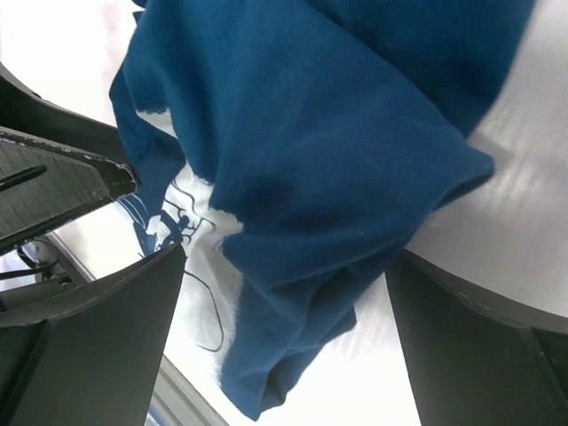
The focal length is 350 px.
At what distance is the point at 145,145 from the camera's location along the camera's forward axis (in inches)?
8.13

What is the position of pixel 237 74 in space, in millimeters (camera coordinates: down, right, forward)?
(-53, -20, 140)

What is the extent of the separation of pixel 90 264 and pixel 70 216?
0.772 feet

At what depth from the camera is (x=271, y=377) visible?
0.181 m

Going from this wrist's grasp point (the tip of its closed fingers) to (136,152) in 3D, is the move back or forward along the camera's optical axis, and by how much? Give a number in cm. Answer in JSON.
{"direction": "forward", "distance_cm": 5.8}

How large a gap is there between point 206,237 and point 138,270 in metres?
0.052

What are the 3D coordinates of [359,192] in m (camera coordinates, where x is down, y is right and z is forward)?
(-0.005, 0.021, 0.104)

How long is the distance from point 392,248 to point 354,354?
3.65 inches

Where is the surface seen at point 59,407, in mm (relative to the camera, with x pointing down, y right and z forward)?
(43, -49, 73)

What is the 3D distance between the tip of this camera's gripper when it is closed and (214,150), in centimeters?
5.6

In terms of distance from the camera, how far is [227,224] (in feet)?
0.498

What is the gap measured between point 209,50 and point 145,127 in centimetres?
7.0

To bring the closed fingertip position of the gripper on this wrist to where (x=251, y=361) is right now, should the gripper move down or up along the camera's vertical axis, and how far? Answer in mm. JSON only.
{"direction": "down", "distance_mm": 48}

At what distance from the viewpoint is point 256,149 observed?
0.131 metres

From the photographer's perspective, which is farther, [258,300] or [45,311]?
[258,300]

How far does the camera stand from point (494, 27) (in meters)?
0.116

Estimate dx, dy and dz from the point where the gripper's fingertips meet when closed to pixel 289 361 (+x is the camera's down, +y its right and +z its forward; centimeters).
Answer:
(6.6, 0.2, 3.9)

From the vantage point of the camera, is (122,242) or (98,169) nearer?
(98,169)

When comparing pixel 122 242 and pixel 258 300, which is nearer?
pixel 258 300

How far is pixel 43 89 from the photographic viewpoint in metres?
0.354

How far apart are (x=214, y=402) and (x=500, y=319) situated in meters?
0.232

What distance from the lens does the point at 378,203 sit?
0.101 metres

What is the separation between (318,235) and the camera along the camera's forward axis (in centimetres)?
11.0

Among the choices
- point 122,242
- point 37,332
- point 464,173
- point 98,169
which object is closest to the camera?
point 37,332

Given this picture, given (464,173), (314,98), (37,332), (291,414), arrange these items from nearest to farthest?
(37,332)
(464,173)
(314,98)
(291,414)

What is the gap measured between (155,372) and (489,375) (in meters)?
0.104

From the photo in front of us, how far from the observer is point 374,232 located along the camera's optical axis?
0.101 metres
